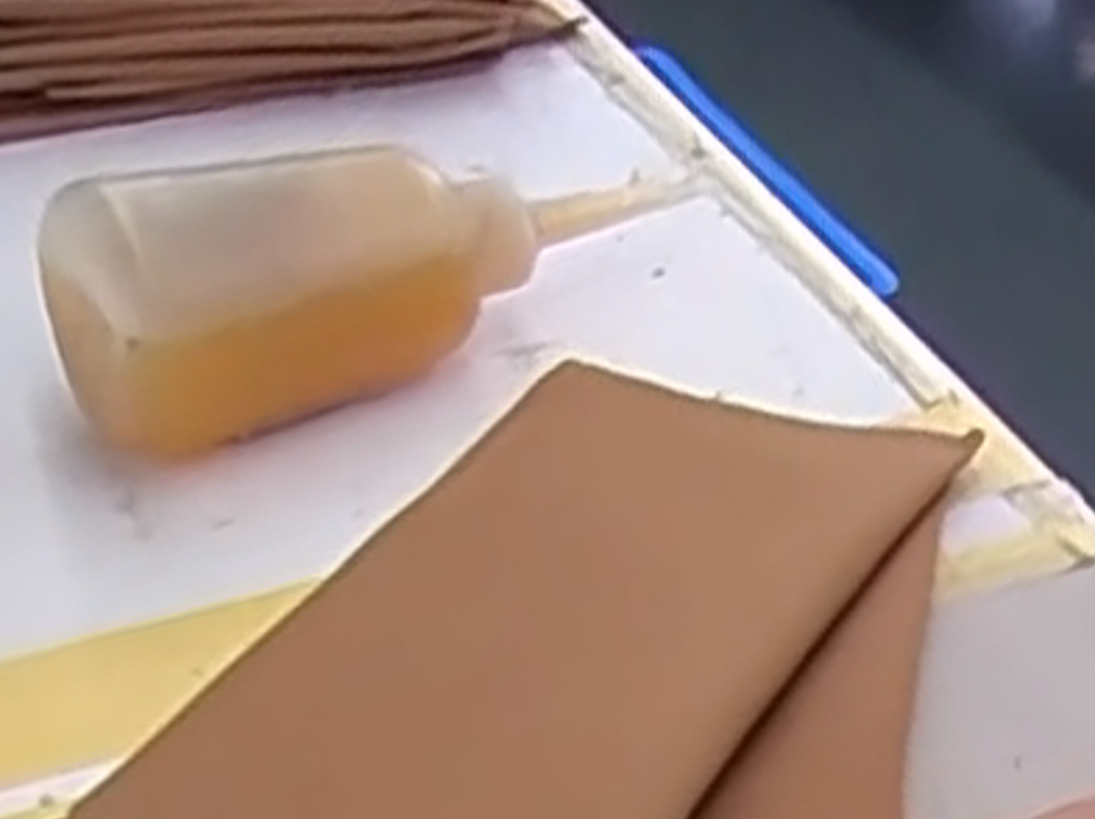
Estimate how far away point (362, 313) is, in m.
0.452
